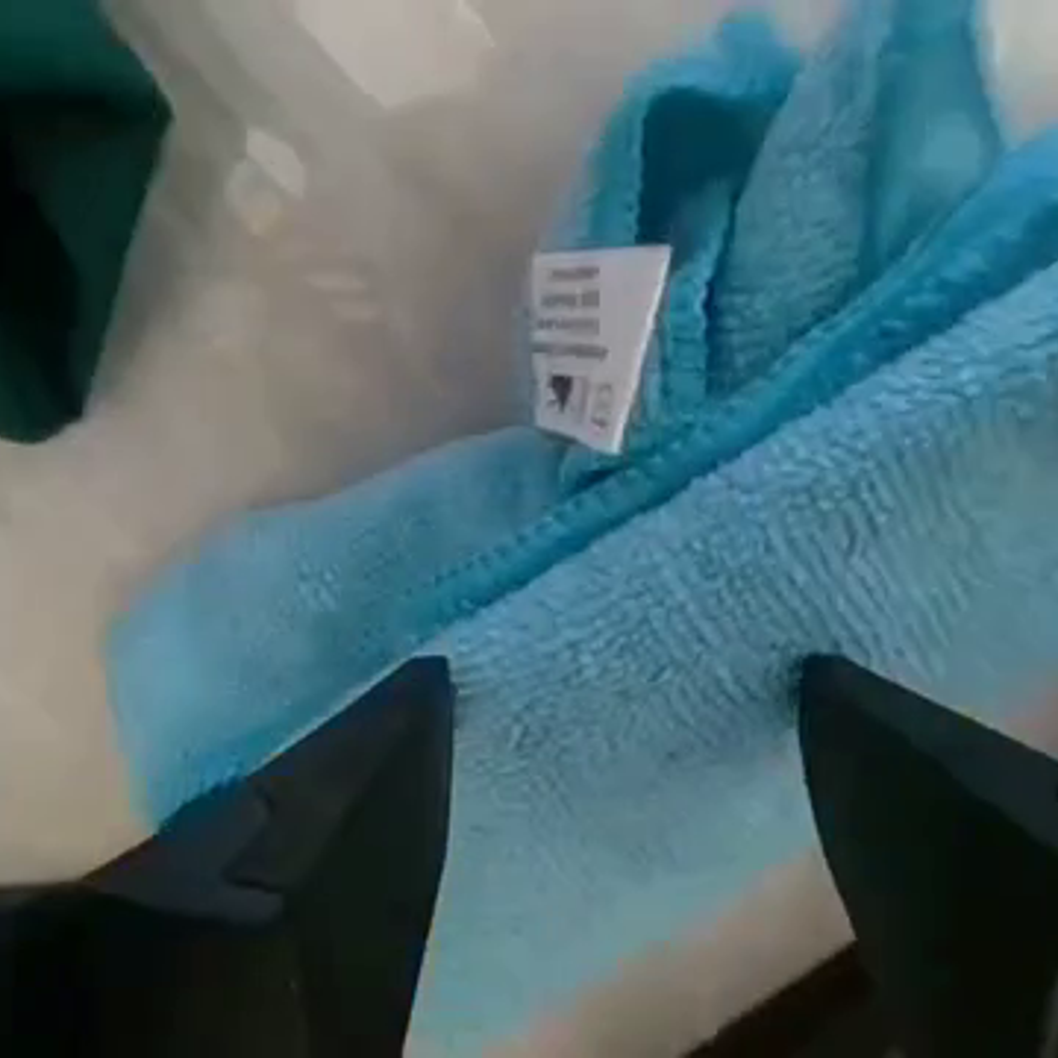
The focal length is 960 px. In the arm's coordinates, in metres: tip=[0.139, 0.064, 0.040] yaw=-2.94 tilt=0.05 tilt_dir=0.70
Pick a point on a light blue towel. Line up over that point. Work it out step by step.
Light blue towel: pixel (824, 589)
Spot straight below the gripper: (626, 676)
Error right in the image ~ 0.023 m
Error up in the image ~ 0.011 m
Image right, in the arm's axes = (cos(yaw), sin(yaw)) = (cos(-2.94), sin(-2.94)) = (-0.980, -0.200)
Image up, in the arm's axes = (-sin(yaw), cos(yaw)) = (0.200, -0.980)
Move = error right * image right + error up * image up = 0.023 * (-0.980, -0.200) + 0.011 * (0.200, -0.980) = (-0.020, -0.015) m
Goal = tip + move = (0.139, 0.064) + (-0.020, -0.015) = (0.119, 0.049) m
Distance to move = sqrt((-0.020)**2 + (-0.015)**2) = 0.025 m
Lined up before the move (within 0.02 m)? 0.025 >= 0.02, so no
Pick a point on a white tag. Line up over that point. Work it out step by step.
White tag: pixel (598, 310)
Spot straight below the gripper: (626, 676)
Error right in the image ~ -0.004 m
Error up in the image ~ 0.041 m
Image right, in the arm's axes = (cos(yaw), sin(yaw)) = (cos(-2.94), sin(-2.94)) = (-0.980, -0.200)
Image up, in the arm's axes = (-sin(yaw), cos(yaw)) = (0.200, -0.980)
Move = error right * image right + error up * image up = -0.004 * (-0.980, -0.200) + 0.041 * (0.200, -0.980) = (0.012, -0.039) m
Goal = tip + move = (0.139, 0.064) + (0.012, -0.039) = (0.151, 0.025) m
Distance to move = sqrt(0.012**2 + (-0.039)**2) = 0.041 m
Lined up before the move (within 0.02 m)? 0.041 >= 0.02, so no
